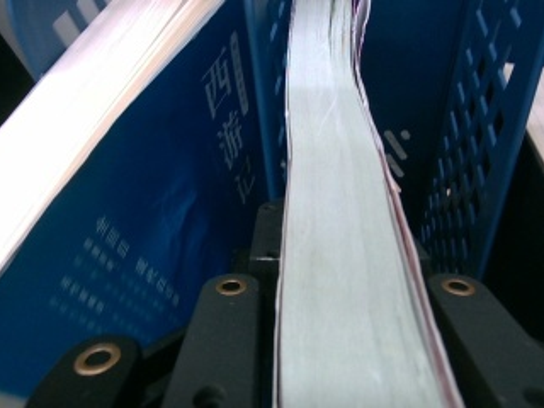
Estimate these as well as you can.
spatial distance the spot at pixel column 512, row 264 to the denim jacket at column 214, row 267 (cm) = Not visible.
blue-covered book pixel = column 143, row 230
farther item, the spot at pixel column 240, row 308 vs the spot at pixel column 51, row 199 = spot at pixel column 51, row 199
